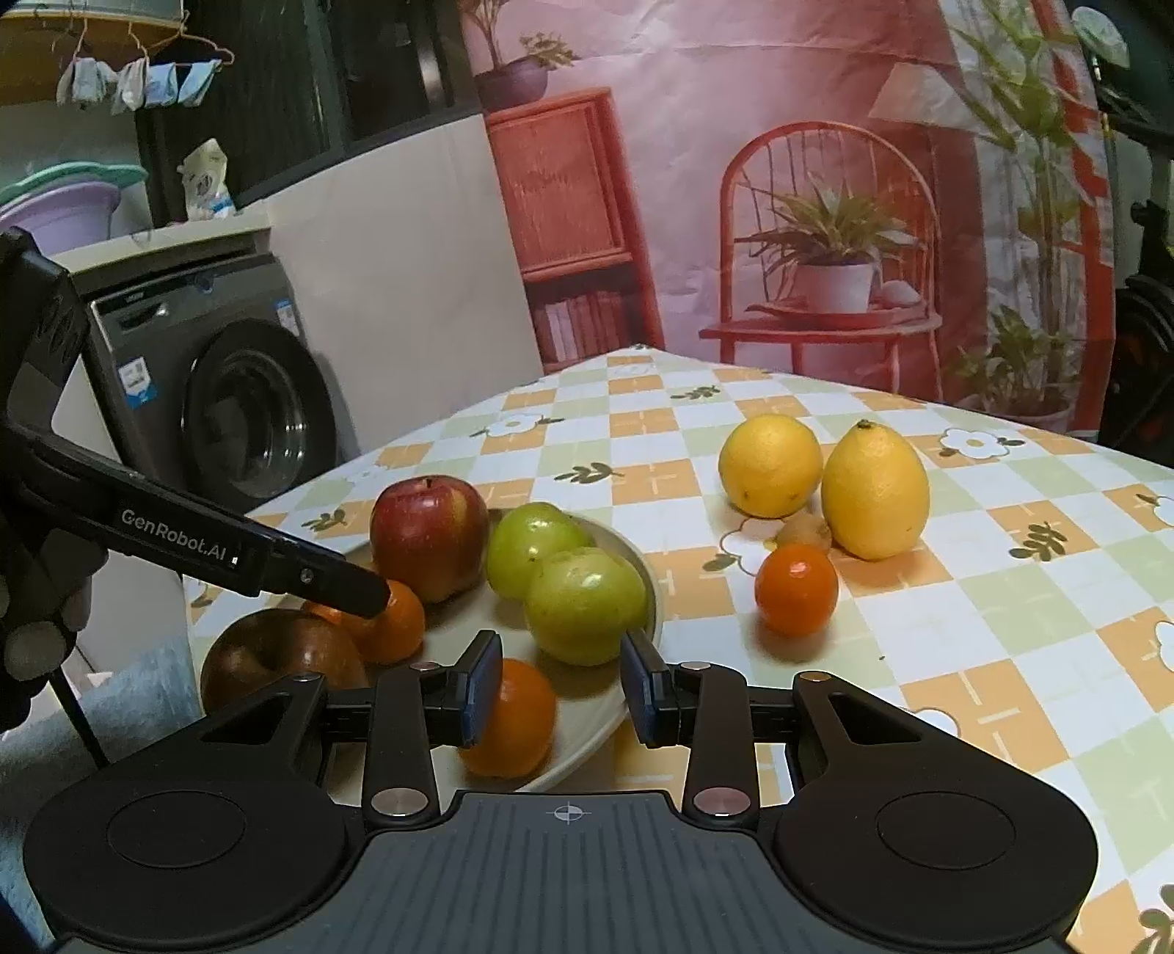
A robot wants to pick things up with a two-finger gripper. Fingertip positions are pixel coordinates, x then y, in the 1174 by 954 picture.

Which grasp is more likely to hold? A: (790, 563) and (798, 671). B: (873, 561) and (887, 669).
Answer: A

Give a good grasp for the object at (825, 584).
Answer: [[729, 607], [861, 615]]

